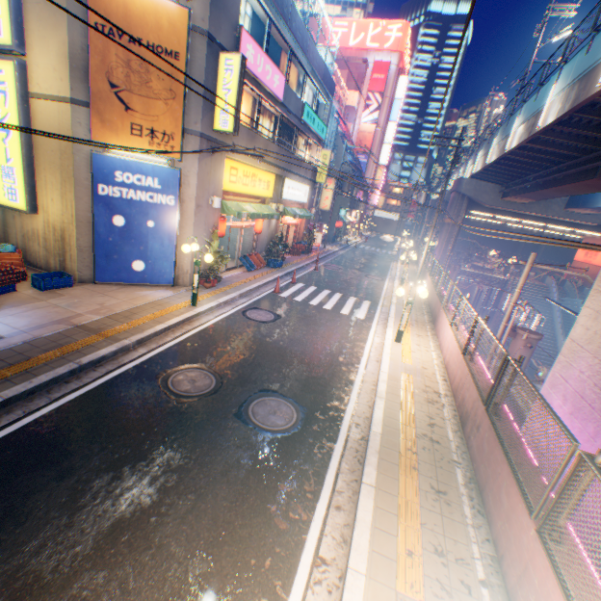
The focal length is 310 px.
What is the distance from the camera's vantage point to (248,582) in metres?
3.72

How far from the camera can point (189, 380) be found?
720 cm

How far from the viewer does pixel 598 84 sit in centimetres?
995

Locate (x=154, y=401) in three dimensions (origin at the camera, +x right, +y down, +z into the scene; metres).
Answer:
(-3.02, 2.08, 6.35)

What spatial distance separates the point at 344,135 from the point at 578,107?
34.0 metres

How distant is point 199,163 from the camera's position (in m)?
11.4

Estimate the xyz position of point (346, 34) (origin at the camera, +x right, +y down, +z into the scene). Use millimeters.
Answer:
(7471, -43546, 50575)

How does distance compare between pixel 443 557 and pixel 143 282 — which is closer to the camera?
pixel 443 557

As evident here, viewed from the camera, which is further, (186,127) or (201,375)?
(186,127)

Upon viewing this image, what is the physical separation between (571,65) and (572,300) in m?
17.9

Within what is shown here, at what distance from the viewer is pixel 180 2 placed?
957 cm

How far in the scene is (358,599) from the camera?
358 centimetres

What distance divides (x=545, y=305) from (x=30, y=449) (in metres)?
41.4

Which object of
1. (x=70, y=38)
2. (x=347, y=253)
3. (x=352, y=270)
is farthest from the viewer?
(x=347, y=253)

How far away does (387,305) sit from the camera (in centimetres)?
1634

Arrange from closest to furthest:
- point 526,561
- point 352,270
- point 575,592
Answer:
point 575,592 → point 526,561 → point 352,270

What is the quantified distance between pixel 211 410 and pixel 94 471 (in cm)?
216

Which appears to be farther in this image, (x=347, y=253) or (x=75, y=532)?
(x=347, y=253)

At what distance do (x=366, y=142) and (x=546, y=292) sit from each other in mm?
35835

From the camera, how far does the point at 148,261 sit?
11587mm

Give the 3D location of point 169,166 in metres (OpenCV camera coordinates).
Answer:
(-4.76, -4.90, 11.23)

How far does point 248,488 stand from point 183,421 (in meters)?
1.93

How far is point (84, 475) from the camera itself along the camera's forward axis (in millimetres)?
4590
